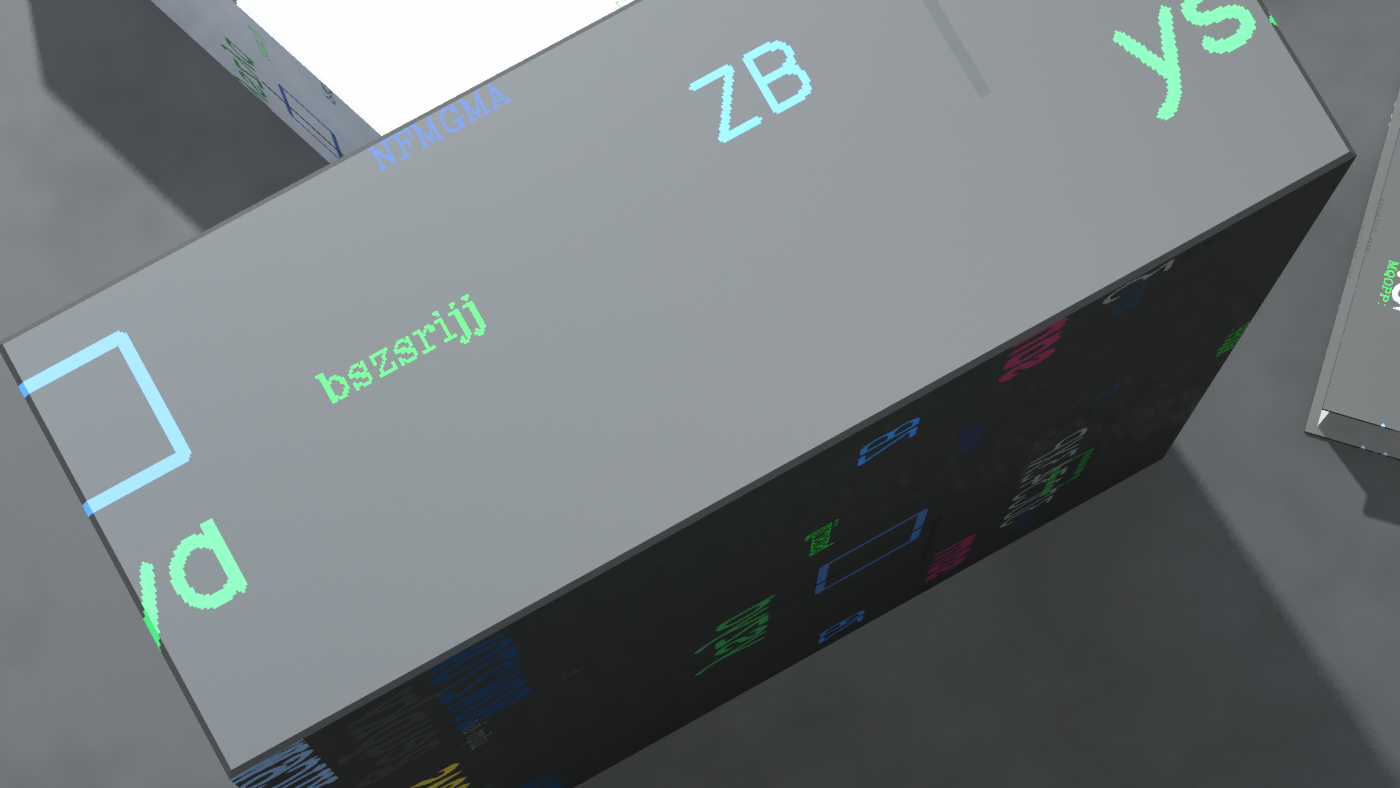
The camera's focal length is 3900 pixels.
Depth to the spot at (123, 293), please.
19.3 inches

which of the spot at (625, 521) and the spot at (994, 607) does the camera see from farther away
the spot at (994, 607)

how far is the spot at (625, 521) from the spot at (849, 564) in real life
4.9 inches

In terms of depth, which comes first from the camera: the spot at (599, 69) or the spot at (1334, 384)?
the spot at (599, 69)

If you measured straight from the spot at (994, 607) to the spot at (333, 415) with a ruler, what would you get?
9.3 inches

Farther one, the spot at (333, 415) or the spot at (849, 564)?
the spot at (849, 564)

